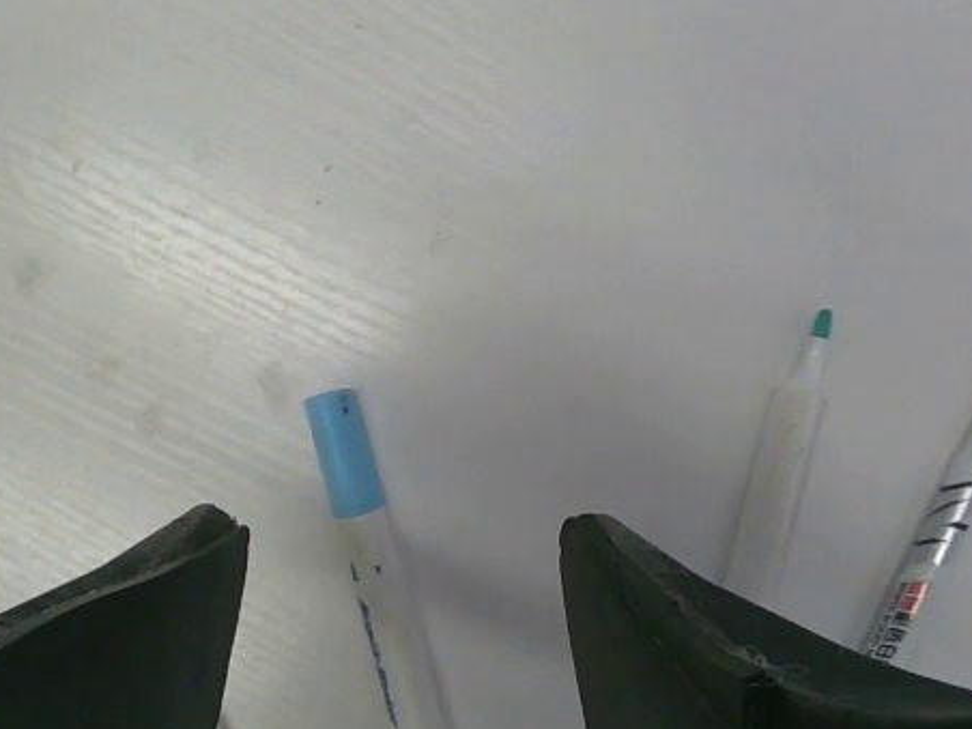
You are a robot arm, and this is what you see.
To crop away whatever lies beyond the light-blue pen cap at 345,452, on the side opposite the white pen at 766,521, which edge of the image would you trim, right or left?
Left

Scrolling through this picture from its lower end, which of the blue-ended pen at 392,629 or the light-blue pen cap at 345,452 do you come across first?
The blue-ended pen

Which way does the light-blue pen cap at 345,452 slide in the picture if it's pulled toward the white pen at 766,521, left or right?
Right

